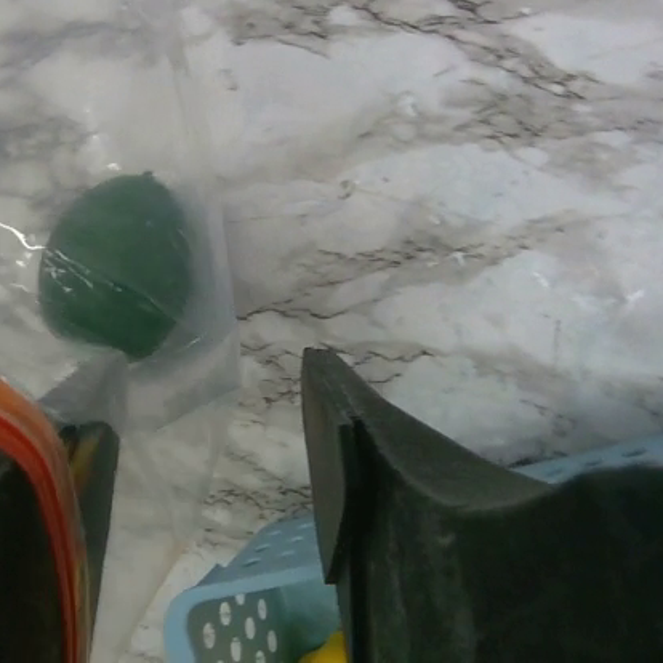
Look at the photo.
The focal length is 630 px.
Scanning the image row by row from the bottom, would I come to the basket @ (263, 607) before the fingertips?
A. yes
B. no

A. yes

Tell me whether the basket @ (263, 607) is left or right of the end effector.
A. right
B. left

A. right

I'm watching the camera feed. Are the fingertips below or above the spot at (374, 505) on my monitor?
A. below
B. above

B. above

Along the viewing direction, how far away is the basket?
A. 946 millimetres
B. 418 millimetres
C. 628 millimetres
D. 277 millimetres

D. 277 millimetres

